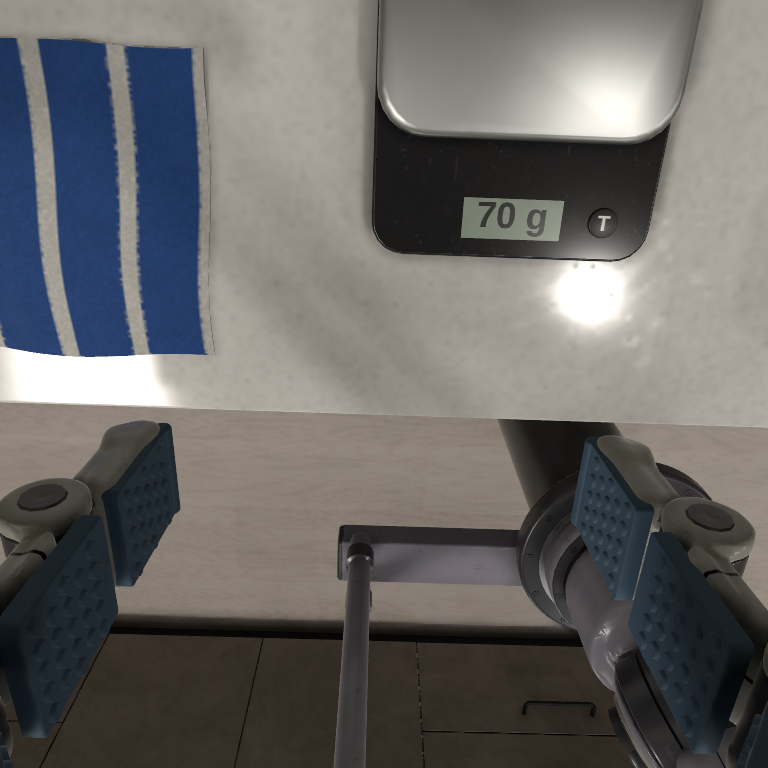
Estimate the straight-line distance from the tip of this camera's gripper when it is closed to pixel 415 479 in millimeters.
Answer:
1428

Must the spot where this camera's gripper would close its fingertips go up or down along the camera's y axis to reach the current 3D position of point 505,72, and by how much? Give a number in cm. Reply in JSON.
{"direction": "up", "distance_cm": 18.9}

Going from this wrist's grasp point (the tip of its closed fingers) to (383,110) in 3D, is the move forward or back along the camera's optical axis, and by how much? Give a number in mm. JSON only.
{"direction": "forward", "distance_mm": 220}

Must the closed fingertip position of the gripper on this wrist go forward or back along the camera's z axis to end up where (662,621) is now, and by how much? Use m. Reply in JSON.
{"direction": "back", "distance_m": 0.034}

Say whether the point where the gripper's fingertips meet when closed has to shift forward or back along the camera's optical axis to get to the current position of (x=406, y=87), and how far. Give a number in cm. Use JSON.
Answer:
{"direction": "forward", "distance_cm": 20.2}

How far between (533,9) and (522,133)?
5.9 centimetres

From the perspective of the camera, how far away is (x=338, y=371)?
0.443 meters

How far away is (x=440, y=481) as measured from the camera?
1551 mm

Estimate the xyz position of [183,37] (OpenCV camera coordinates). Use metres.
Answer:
(-0.114, -0.197, 0.359)

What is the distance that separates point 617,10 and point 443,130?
105 mm

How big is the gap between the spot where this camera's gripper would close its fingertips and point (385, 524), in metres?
1.502

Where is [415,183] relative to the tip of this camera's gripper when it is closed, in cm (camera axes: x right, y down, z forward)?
(2.0, -14.1, 23.6)

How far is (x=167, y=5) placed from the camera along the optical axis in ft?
1.156

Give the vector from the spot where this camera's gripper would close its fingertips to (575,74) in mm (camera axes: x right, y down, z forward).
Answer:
(104, -188, 200)

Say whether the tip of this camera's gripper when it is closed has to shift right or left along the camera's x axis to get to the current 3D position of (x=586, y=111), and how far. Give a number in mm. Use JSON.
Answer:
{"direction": "right", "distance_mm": 112}

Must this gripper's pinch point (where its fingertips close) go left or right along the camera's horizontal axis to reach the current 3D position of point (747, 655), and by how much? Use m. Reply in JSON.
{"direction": "right", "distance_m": 0.051}

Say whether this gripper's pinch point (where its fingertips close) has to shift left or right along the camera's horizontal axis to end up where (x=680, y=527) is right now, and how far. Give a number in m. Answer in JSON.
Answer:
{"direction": "right", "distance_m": 0.052}

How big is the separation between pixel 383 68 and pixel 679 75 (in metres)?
0.158

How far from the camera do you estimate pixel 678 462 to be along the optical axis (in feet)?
5.018

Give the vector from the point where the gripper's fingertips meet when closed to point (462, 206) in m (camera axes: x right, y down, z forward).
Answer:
(0.048, -0.129, 0.241)
